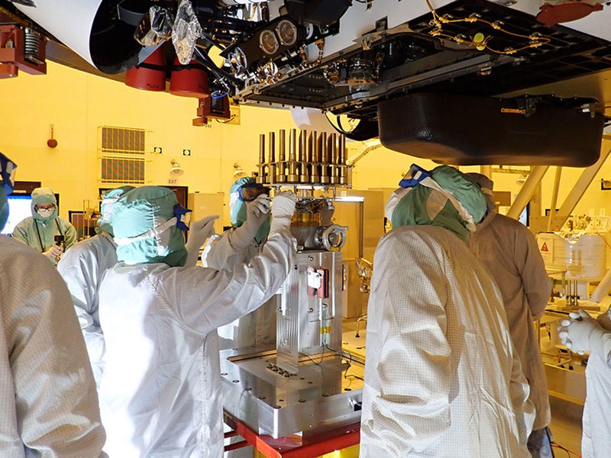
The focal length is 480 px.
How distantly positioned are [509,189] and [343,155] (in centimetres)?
903

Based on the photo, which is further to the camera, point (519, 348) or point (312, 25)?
point (519, 348)

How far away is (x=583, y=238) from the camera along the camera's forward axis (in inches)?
154

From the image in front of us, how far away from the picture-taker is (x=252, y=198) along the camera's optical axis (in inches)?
89.2

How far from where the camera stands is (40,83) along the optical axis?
591 cm

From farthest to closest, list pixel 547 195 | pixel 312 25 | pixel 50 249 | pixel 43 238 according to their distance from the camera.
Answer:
pixel 547 195 → pixel 43 238 → pixel 50 249 → pixel 312 25

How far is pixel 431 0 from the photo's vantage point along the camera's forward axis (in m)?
1.21

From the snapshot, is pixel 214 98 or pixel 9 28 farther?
pixel 214 98

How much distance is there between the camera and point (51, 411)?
901 mm

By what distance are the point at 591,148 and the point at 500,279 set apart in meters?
0.74

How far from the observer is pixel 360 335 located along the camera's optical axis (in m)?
3.15

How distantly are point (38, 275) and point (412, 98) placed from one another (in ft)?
4.86

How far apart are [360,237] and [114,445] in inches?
155

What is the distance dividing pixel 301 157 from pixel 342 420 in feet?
3.47

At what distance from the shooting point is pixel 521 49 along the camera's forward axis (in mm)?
1475

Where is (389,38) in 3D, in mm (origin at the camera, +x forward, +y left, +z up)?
(1440, -252, 574)

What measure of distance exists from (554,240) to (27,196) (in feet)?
17.2

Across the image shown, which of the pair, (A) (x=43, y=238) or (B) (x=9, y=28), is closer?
(B) (x=9, y=28)

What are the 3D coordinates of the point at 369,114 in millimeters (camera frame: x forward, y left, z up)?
(2489, -332, 595)

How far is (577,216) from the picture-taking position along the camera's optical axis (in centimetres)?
729

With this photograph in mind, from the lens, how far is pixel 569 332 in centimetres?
202

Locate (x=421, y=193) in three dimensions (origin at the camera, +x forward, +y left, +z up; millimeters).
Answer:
(1607, -391, 119)

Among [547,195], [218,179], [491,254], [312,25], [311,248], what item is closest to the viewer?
[312,25]
